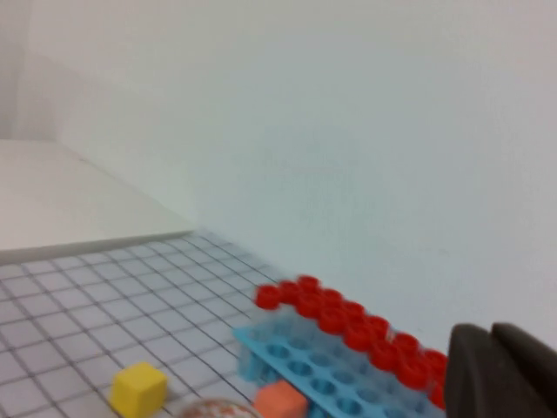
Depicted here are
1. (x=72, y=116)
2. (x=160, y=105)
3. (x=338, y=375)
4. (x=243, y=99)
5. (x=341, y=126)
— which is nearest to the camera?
(x=338, y=375)

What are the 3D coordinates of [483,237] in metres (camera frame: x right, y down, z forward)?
(0.226, 0.024, 0.564)

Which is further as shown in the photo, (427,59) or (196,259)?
(196,259)

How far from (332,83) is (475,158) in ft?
0.691

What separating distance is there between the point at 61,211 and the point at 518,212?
2.164ft

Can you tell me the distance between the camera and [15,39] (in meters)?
1.270

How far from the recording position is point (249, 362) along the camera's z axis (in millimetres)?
477

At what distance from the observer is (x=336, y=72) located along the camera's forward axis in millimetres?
672

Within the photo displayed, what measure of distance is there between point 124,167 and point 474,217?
0.693m

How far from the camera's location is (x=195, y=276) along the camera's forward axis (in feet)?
2.255

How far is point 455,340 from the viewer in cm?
10.9

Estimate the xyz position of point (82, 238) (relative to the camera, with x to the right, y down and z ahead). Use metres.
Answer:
(-0.274, 0.034, 0.766)

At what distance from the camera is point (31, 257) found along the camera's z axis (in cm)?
67.1

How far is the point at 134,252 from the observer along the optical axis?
0.710 meters

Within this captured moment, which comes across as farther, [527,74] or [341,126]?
[341,126]

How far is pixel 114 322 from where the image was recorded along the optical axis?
55.1 centimetres

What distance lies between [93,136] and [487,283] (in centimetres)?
83.6

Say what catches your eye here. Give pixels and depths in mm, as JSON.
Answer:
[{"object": "rack", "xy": [306, 359], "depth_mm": 461}]
